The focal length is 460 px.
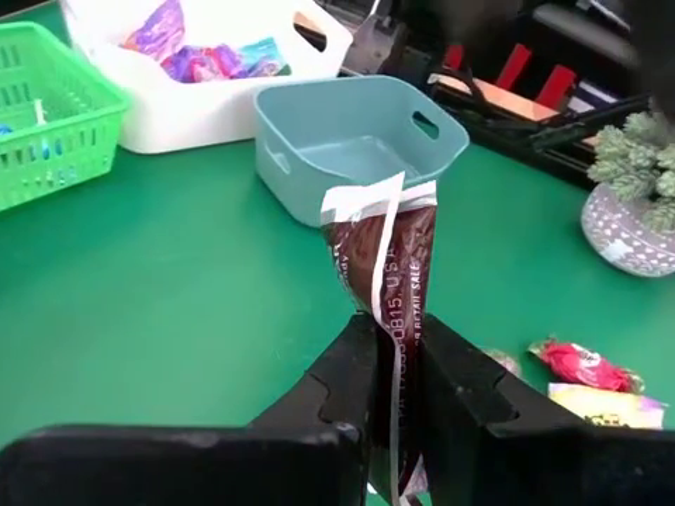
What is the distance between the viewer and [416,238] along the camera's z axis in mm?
94

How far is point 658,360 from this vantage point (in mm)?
329

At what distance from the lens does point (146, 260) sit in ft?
0.878

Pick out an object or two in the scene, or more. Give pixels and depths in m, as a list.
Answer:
- teal bin [348, 141]: 0.398 m
- white bin [207, 63]: 0.338 m
- brown-wrapped candy bar [386, 260]: 0.094 m

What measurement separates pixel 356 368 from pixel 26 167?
0.847ft

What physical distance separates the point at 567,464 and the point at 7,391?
23.7cm

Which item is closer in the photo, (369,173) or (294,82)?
(294,82)

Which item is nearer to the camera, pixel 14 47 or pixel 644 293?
pixel 14 47

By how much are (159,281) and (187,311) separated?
0.085 feet

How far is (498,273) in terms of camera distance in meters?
0.345

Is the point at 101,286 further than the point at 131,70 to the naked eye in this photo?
No

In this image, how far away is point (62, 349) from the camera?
21.9 cm

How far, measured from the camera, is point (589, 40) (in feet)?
2.214

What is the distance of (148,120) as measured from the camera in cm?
30.5

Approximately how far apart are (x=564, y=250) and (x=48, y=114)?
41.9 centimetres

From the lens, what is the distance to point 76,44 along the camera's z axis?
31.4 cm

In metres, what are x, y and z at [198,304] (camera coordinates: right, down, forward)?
(-0.079, 0.029, 0.257)

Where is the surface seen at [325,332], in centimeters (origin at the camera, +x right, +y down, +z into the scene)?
(-0.7, 4.7, 26.8)
